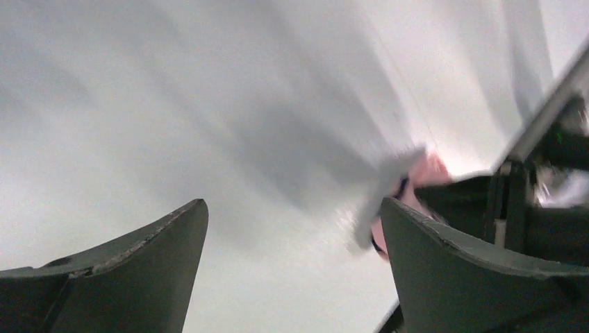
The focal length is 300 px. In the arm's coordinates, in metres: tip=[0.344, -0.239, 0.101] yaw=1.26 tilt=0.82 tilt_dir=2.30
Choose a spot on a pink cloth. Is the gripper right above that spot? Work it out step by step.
Pink cloth: at (428, 173)
Spot straight below the gripper: (237, 172)
Offset right in the picture ~ 0.215 m
Offset up in the picture ~ -0.023 m
Picture right, in the arm's axes = (cos(yaw), sin(yaw)) = (cos(1.26), sin(1.26)) = (0.306, 0.952)
Picture up, in the arm's axes = (-sin(yaw), cos(yaw)) = (-0.952, 0.306)
Move = offset right * picture right + offset up * picture up = 0.215 * (0.306, 0.952) + (-0.023) * (-0.952, 0.306) = (0.088, 0.198) m
Goal = tip + move = (0.344, -0.239) + (0.088, 0.198) = (0.432, -0.041) m
Length of the move = sqrt(0.088**2 + 0.198**2) = 0.217 m
Lined up (within 0.02 m)? 0.217 >= 0.02, so no
